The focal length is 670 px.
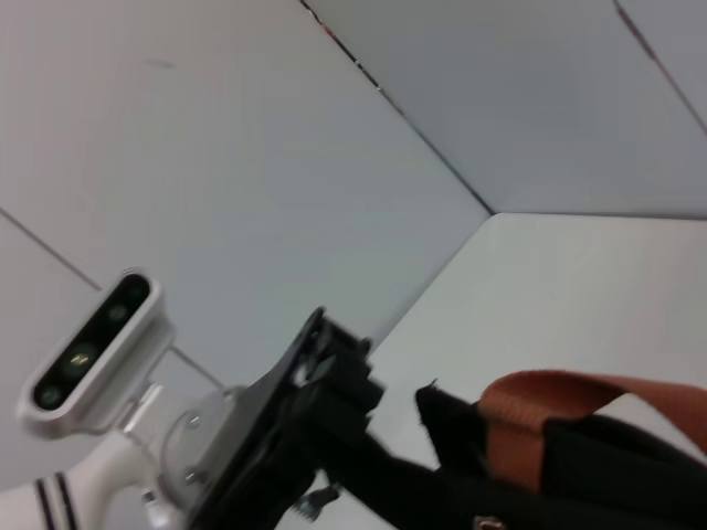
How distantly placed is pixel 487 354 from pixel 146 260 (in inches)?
16.56

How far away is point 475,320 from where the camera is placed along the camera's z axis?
75.6cm

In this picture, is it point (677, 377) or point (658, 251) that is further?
point (658, 251)

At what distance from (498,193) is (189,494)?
0.658 metres

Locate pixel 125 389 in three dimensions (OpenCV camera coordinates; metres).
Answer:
(-0.118, 0.062, 0.338)

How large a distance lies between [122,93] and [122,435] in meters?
0.539

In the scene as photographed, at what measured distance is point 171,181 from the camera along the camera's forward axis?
0.810 meters

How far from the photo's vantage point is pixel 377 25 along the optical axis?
0.780m

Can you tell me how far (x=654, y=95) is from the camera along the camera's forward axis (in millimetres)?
532

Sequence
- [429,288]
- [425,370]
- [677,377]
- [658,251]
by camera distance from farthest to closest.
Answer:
[429,288] > [425,370] > [658,251] > [677,377]

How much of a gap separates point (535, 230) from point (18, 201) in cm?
59.6

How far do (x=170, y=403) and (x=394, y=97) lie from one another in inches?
24.59

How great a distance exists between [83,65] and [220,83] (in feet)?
0.499

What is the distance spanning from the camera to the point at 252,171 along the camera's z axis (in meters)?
0.841

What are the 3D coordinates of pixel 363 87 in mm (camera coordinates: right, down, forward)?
(4, -235, 878)

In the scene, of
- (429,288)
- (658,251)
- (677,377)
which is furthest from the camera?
(429,288)

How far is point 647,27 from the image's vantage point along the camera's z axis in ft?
1.590

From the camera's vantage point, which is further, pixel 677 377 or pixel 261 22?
pixel 261 22

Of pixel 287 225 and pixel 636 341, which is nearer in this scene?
pixel 636 341

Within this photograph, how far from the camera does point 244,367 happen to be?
0.870 metres

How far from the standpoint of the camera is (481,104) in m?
0.747

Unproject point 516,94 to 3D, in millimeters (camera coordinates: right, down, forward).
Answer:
(157, -175, 681)

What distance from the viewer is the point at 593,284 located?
0.646 m
